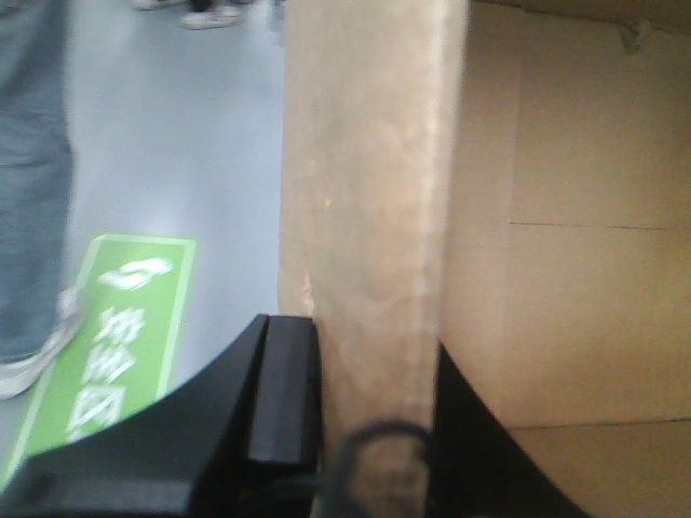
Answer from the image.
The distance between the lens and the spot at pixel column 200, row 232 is 133.5 centimetres.
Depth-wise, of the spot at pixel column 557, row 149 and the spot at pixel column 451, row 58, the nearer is the spot at pixel column 451, row 58.
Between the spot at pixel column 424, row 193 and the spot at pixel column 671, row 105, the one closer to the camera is the spot at pixel column 424, row 193.
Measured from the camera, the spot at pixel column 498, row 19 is 31.3 centimetres away.
